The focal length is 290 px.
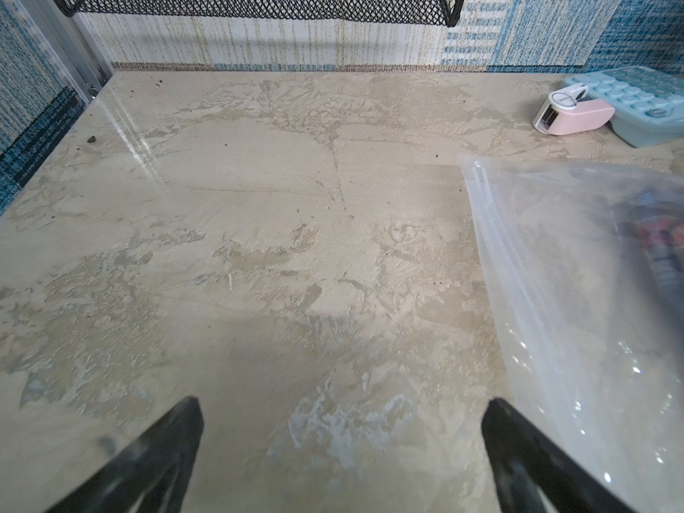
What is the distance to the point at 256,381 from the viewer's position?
16.2cm

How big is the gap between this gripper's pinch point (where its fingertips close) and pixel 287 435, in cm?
7.0

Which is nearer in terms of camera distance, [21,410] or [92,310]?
[21,410]

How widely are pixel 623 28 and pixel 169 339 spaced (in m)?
0.574

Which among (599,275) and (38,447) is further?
(599,275)

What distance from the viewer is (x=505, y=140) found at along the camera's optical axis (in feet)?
0.884

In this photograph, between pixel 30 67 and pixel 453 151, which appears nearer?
pixel 453 151

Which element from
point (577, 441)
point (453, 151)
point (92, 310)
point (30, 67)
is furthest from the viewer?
point (30, 67)

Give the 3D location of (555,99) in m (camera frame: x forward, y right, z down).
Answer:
(0.259, 0.199, -0.137)

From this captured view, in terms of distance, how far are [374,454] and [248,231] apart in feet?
0.514

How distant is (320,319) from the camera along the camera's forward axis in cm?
18.0

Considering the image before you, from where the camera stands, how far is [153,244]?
0.696ft

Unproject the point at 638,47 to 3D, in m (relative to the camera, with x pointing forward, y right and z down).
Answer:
(0.356, 0.386, -0.254)

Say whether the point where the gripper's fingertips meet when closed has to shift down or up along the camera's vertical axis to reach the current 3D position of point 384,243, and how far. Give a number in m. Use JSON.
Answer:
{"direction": "up", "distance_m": 0.057}

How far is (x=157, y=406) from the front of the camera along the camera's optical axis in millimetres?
156

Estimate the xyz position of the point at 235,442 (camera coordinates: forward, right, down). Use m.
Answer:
(0.147, -0.053, 0.087)

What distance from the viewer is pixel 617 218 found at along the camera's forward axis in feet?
0.710

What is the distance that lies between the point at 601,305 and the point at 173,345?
26.6 centimetres

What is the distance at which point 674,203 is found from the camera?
22.4 centimetres

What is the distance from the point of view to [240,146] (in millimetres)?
270

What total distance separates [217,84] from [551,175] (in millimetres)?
360

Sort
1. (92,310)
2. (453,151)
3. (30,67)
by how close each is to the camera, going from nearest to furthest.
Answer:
(92,310), (453,151), (30,67)

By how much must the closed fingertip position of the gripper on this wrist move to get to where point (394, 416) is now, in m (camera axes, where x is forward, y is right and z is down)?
(0.055, 0.025, 0.030)

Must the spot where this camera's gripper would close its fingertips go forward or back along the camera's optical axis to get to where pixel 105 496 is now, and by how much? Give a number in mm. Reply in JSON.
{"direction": "back", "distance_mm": 39}

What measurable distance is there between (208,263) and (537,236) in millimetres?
238

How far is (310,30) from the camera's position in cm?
32.5

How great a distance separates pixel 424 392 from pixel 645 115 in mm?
311
